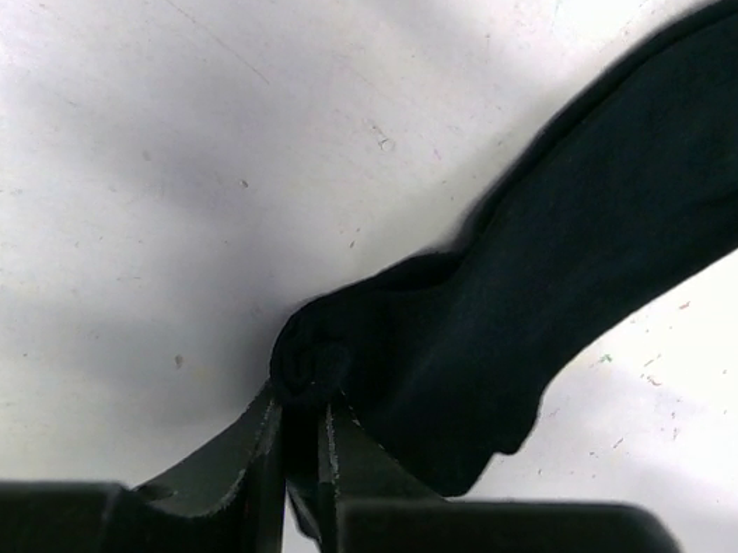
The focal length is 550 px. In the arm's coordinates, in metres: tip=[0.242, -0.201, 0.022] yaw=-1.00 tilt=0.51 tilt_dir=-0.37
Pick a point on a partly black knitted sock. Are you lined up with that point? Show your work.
Partly black knitted sock: at (649, 179)
Where the gripper would land: (306, 391)
Error right in the image ≈ 0.117 m
Error up in the image ≈ 0.043 m
Image right, in the arm's axes = (cos(yaw), sin(yaw)) = (cos(-1.00), sin(-1.00)) = (0.540, -0.841)
Image up, in the arm's axes = (-sin(yaw), cos(yaw)) = (0.841, 0.540)
Move = error right × image right + error up × image up = 0.117 × (0.540, -0.841) + 0.043 × (0.841, 0.540) = (0.099, -0.075) m
Goal = tip + move = (0.242, -0.201) + (0.099, -0.075) = (0.341, -0.276) m
Length of the move = √(0.099² + (-0.075)²) = 0.124 m
Lined up (within 0.02 m)? 0.124 ≥ 0.02, so no
